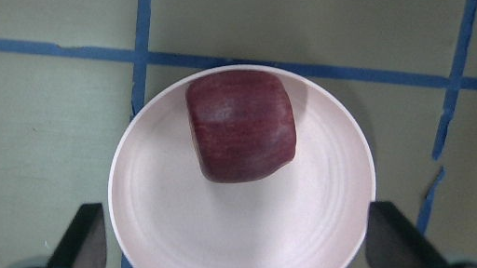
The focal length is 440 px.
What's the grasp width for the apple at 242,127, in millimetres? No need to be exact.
63
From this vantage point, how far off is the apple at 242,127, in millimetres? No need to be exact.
255
